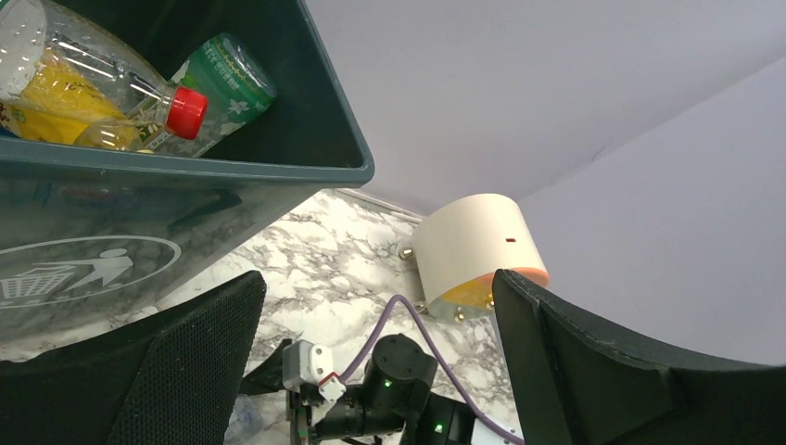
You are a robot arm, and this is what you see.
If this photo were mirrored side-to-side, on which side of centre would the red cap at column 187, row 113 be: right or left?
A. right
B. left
A.

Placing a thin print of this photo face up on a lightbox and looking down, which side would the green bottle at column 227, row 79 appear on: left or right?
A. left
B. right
A.

